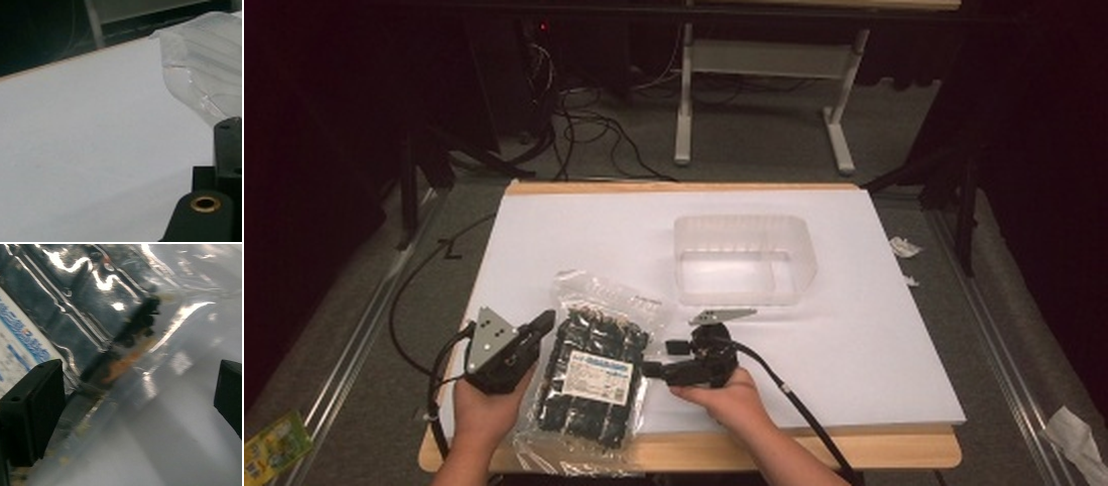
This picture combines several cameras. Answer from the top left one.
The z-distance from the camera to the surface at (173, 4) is 177 cm.
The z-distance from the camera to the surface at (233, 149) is 9 cm.
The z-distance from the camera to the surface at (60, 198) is 28 cm.
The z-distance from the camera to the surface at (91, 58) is 47 cm.
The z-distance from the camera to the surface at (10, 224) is 27 cm.
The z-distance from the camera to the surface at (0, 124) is 38 cm.
